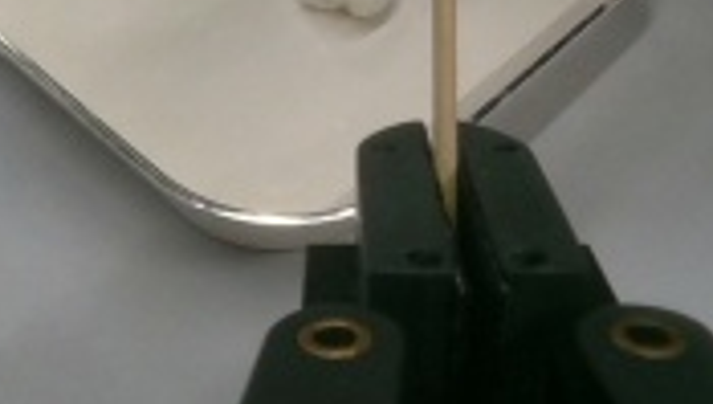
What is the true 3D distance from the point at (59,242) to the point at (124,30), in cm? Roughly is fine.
~6 cm
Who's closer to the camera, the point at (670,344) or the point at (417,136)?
the point at (670,344)
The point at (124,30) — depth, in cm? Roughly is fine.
~19 cm
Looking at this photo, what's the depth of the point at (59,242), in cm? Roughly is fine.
~16 cm
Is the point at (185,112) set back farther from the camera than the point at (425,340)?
yes
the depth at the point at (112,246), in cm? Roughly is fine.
~16 cm
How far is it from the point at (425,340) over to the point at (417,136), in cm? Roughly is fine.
~3 cm
